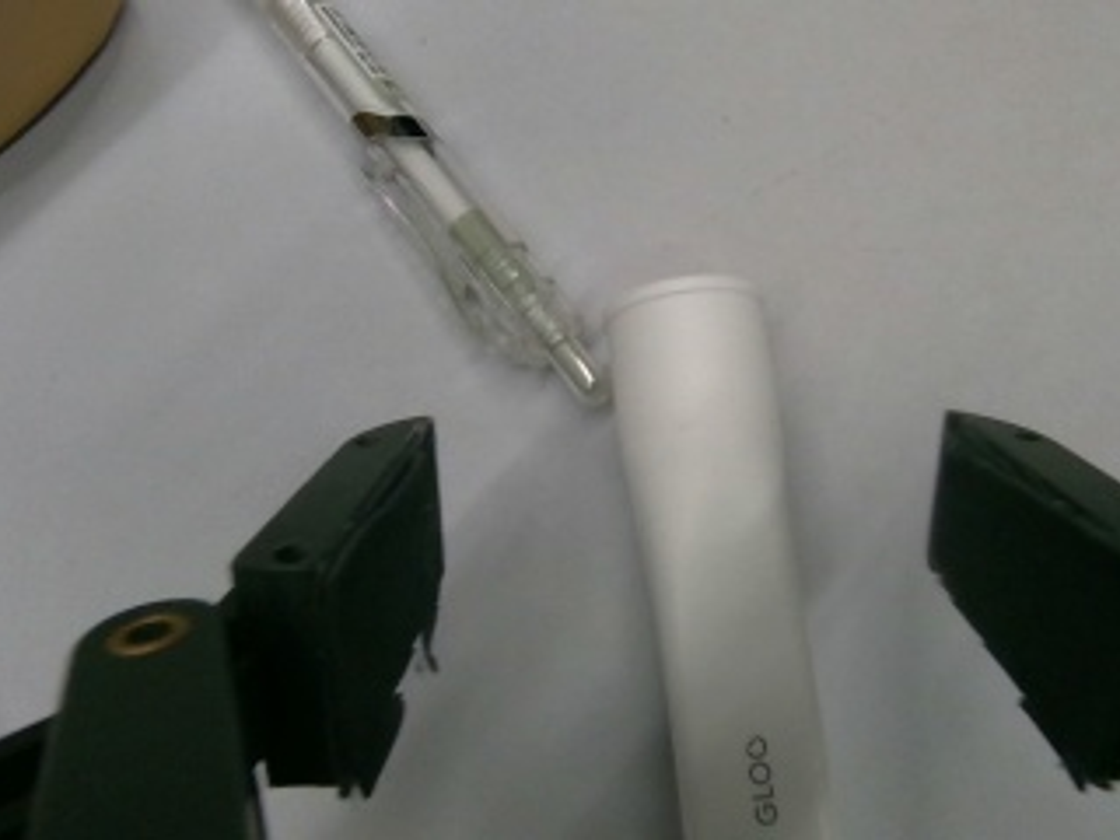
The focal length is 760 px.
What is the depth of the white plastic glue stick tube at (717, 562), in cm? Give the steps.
Real size ≈ 1.9 cm
Edge pixels: (649, 572), (791, 552)
Size in the image = √((791 − 649)² + (572 − 552)²) = 143 px
Distance from the camera = focal length × real size / size in the image = 760 × 1.9 / 143 = 10.1 cm
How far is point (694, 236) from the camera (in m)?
0.134
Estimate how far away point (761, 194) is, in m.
0.136
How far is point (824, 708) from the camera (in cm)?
11.6
